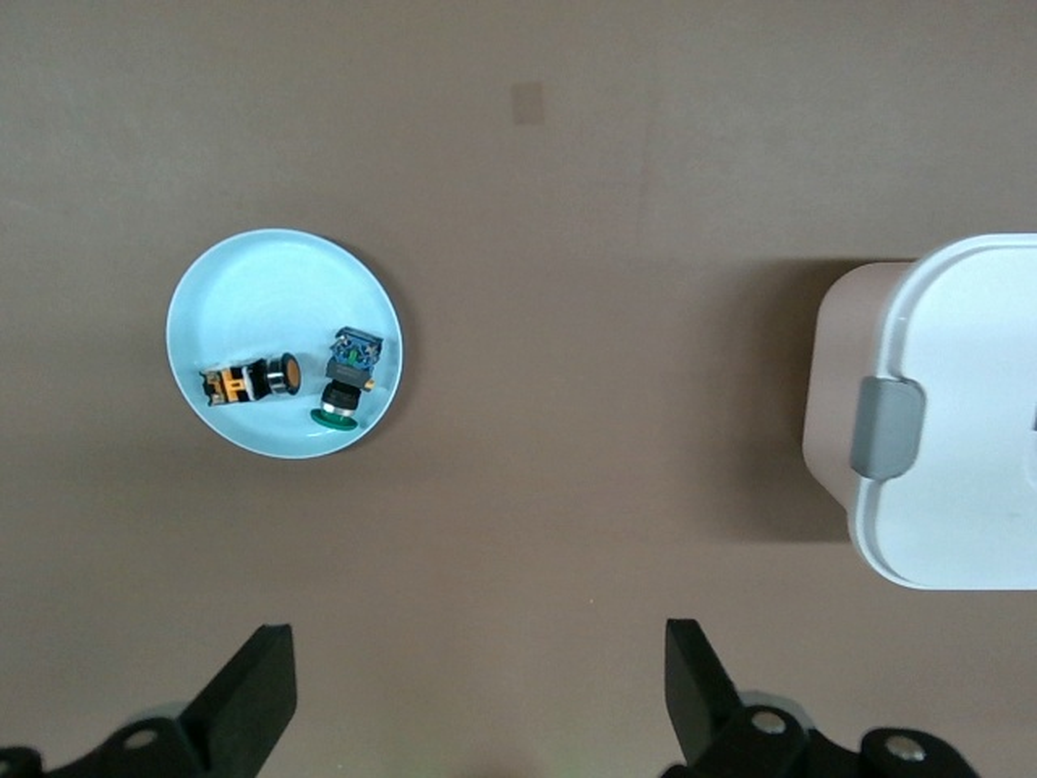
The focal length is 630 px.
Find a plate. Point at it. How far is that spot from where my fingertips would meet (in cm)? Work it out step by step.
Where the fingertips would meet: at (484, 633), depth ≈ 16.4 cm
Plate: at (268, 292), depth ≈ 50.3 cm
Ahead = object depth − fingertip depth = 50.3 − 16.4 = 33.9 cm
Right of the fingertips ≈ -19.5 cm
Down from the fingertips ≈ -14.5 cm
Total distance = √(ahead² + right² + down²) = √(33.9² + (-19.5)² + (-14.5)²) = 41.7 cm
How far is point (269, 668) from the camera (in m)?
0.14
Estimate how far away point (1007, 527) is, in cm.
40.8
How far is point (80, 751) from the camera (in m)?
0.60
